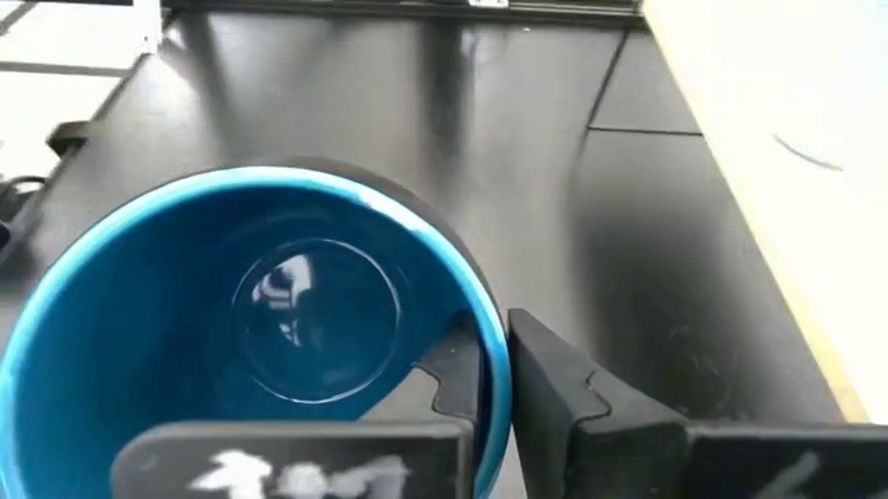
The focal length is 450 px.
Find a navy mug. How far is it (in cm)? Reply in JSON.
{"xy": [247, 302], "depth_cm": 14.6}
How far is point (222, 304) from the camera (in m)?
0.141
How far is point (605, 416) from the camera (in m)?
0.064
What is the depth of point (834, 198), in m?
0.237
